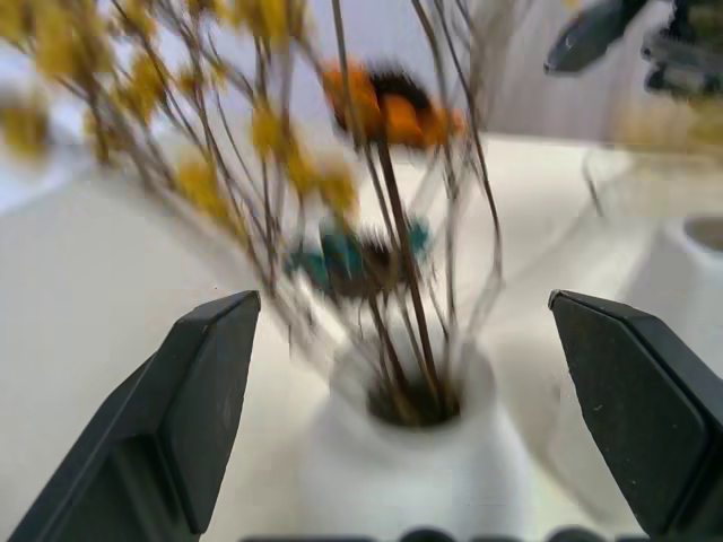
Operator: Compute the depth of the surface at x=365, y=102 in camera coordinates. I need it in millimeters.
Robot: roughly 102 mm
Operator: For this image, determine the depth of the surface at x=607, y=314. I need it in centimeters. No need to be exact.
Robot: roughly 8 cm
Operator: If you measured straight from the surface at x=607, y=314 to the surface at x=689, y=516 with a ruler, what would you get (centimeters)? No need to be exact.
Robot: roughly 3 cm
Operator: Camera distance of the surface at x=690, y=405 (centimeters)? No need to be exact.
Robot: roughly 6 cm
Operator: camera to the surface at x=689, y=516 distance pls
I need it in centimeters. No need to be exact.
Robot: roughly 6 cm
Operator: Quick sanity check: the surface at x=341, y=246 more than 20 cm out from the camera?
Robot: nope
